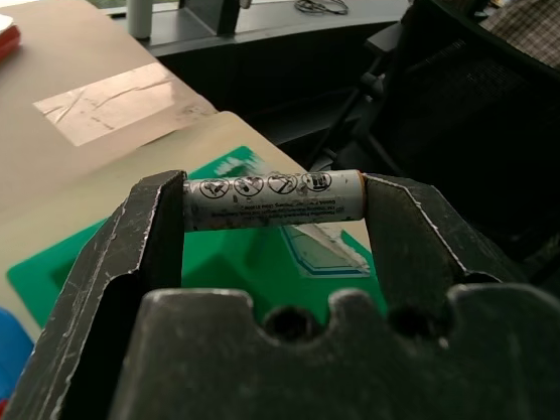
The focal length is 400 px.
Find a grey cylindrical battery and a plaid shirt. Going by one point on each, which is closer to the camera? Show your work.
Grey cylindrical battery: pixel (275, 200), depth: about 10.3 cm
Plaid shirt: pixel (535, 19), depth: about 65.0 cm
Compare the depths: 10.3 < 65.0
Answer: grey cylindrical battery
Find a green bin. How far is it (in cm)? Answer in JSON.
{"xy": [42, 275], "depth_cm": 14.2}
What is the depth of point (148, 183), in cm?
9.3
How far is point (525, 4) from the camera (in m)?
0.670
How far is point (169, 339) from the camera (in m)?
0.055
